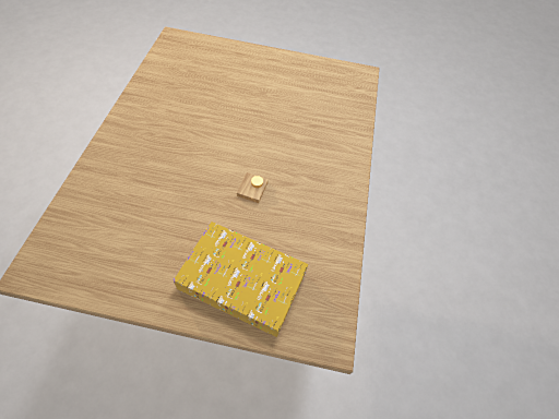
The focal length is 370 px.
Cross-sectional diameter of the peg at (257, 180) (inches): 1.1
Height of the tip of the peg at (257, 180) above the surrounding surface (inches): 0.4
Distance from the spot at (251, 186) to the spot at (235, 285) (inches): 10.3
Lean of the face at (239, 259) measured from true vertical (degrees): 90
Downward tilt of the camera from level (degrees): 58
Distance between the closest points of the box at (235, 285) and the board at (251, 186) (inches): 4.3
